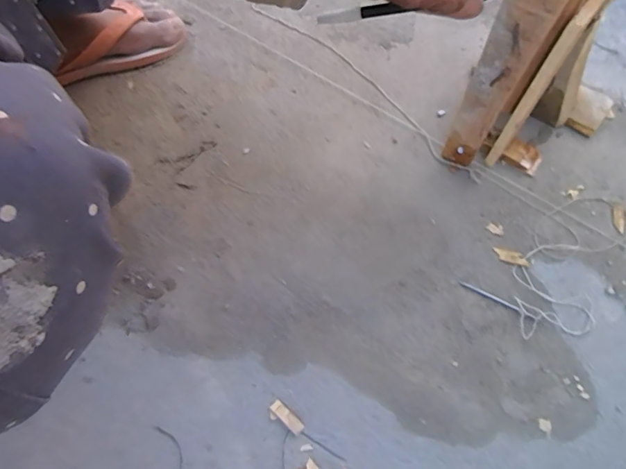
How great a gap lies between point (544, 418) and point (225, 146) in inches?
16.24

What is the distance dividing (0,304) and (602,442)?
1.472ft

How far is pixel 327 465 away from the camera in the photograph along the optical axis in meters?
0.369

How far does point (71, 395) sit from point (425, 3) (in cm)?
42.1

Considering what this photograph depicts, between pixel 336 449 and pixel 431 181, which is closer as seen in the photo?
pixel 336 449

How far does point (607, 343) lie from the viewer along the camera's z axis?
420mm

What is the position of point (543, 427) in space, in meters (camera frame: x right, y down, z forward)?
(0.196, 0.164, 0.387)

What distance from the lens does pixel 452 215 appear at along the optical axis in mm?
475

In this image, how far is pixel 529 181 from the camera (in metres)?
0.501

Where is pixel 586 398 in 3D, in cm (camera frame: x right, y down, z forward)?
(24.0, 14.4, 39.8)

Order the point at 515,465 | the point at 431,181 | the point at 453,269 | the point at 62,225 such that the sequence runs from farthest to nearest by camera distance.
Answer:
the point at 431,181 → the point at 453,269 → the point at 515,465 → the point at 62,225

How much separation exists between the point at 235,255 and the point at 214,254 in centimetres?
2.1

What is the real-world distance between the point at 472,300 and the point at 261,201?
0.233 meters

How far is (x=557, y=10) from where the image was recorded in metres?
0.323

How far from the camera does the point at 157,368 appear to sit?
0.399 metres

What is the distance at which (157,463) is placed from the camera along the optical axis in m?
0.368

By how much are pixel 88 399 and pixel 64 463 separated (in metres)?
0.050

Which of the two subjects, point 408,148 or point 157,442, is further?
point 408,148

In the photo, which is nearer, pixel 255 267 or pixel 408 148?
pixel 255 267

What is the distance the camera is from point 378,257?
0.451 m

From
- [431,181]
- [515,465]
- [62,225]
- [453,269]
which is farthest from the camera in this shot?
[431,181]

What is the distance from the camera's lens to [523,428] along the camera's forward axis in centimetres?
38.5

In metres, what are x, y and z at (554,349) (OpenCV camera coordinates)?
(0.222, 0.105, 0.416)
